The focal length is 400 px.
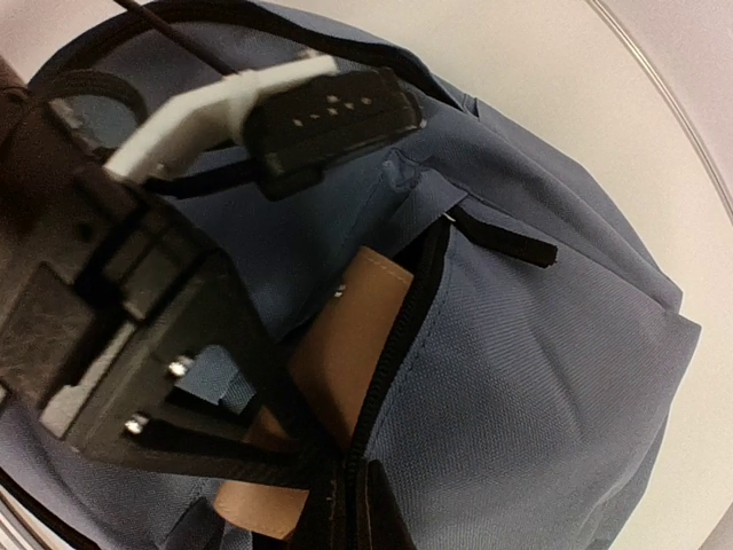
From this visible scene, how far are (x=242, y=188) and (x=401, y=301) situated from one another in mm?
103

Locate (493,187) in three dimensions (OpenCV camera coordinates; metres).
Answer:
(0.063, -0.041, 0.174)

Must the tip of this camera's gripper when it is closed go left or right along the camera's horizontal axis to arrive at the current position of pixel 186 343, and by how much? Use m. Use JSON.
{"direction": "left", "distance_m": 0.042}

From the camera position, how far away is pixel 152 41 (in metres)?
0.151

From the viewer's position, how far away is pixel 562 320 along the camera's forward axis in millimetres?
138

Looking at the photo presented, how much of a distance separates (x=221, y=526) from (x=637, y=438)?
182 millimetres

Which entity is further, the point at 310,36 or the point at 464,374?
the point at 310,36

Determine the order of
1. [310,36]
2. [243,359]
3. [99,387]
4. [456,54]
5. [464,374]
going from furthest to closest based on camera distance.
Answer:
[456,54] > [310,36] > [464,374] > [243,359] > [99,387]

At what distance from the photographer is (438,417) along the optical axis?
0.357 ft

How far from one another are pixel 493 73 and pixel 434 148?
5.59 inches

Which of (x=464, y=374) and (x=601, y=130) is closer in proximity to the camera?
(x=464, y=374)

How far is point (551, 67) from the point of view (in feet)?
0.866

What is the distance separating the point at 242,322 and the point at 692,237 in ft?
1.304

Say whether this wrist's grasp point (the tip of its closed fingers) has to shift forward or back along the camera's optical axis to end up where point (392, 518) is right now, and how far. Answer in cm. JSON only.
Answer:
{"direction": "back", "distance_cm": 2.9}

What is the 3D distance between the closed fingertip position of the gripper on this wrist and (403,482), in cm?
1.6

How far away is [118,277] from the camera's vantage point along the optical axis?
0.064 m

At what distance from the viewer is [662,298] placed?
0.574 ft

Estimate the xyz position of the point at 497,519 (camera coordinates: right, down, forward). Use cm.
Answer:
(4.7, 8.2, 11.1)

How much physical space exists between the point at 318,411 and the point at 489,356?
0.057 meters

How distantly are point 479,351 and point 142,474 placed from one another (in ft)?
0.515

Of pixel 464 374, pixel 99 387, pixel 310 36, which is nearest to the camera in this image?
pixel 99 387

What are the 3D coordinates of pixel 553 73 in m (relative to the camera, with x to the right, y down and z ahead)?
(0.158, -0.164, 0.264)

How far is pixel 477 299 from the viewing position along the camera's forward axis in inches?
5.18

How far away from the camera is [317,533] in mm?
62

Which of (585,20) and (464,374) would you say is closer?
(464,374)

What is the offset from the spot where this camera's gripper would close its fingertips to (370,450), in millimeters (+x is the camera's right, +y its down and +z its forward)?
(1, -5, 4)

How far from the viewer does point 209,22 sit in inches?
6.09
